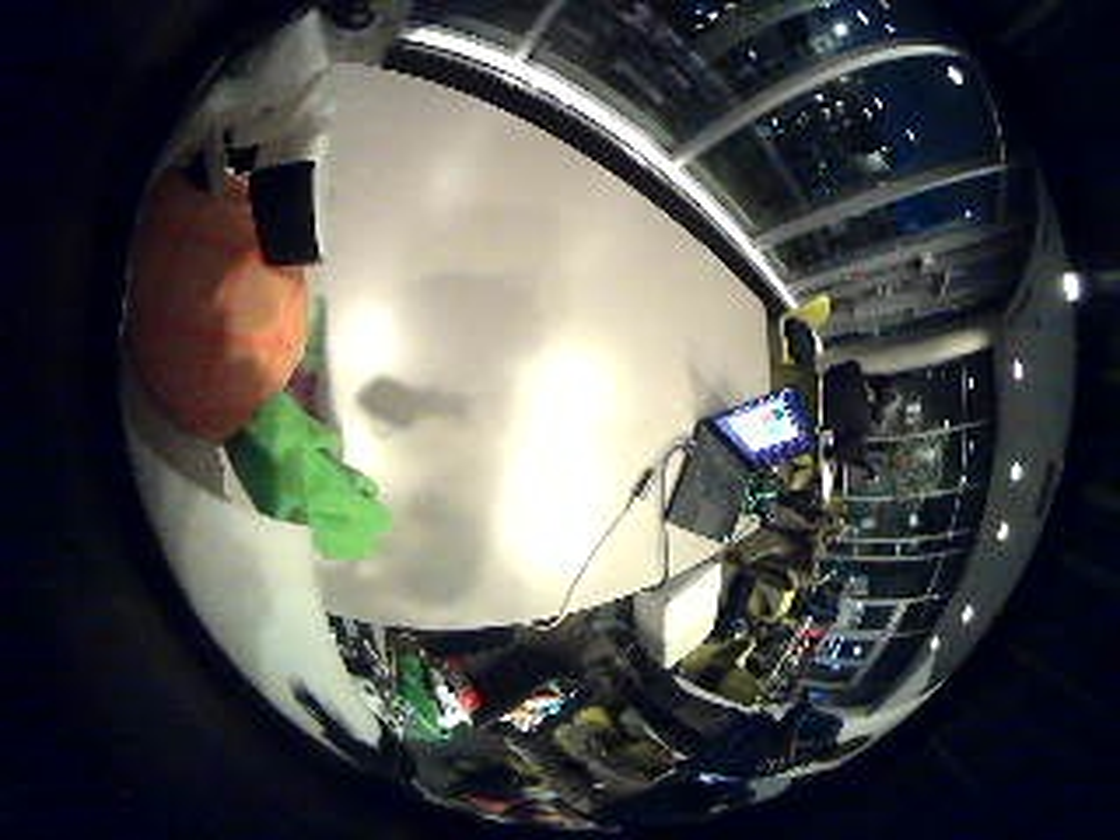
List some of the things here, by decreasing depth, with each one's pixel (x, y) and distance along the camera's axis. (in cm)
yellow chair: [817, 309], 177.3 cm
laptop: [771, 428], 56.4 cm

